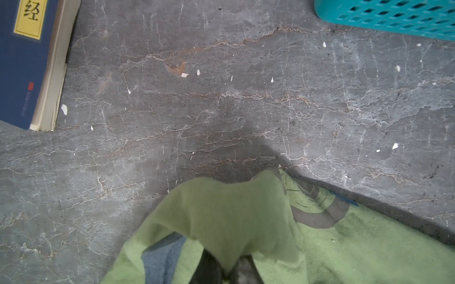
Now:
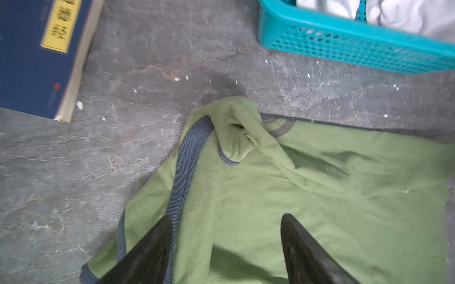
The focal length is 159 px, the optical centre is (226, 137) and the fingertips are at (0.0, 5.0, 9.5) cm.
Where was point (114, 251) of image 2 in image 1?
out of view
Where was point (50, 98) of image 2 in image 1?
[24, 102]
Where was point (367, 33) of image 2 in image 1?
out of view
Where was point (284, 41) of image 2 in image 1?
[364, 9]
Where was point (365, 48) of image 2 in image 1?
out of view
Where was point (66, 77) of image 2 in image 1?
[41, 74]
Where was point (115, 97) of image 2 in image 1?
[104, 100]
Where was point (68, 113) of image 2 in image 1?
[51, 120]
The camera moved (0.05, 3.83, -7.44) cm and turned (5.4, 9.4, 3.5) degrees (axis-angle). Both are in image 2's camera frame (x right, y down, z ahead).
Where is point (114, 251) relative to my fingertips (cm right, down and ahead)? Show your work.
Match in image 1: out of view, so can't triangulate
Depth ≈ 20.0 cm
Right of the camera ≈ -14.1 cm
Down from the camera ≈ 13.4 cm
From the fingertips = (right, down, depth) − fingertips = (-14.1, 13.4, 20.0) − (0.0, 5.0, 9.5) = (-14.1, 8.4, 10.5) cm
Between the fingers? no
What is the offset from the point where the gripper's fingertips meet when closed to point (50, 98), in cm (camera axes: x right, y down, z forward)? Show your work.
Match in image 1: (24, 102)
Lens distortion: small
Without the rotation = (24, 102) rotated by (-5.4, -9.4, -3.5) degrees = (-61, 126)
Shift in x = -61 − 50 = -111 px
Pixels from centre = -61 − 226 = -287 px
Depth = (focal length × move right − pixels from centre × move ahead) / shift = (159 × 0.05 − (-287) × (-7.44)) / (-111) = (7.95 − 2135.28) / (-111) = -2127.33 / (-111) = 19.2 cm
Right of the camera ≈ -21.3 cm
Down from the camera ≈ -4.5 cm
From the fingertips = (right, down, depth) − fingertips = (-21.3, -4.5, 19.2) − (0.0, 5.0, 9.5) = (-21.3, -9.5, 9.7) cm
Between the fingers? no
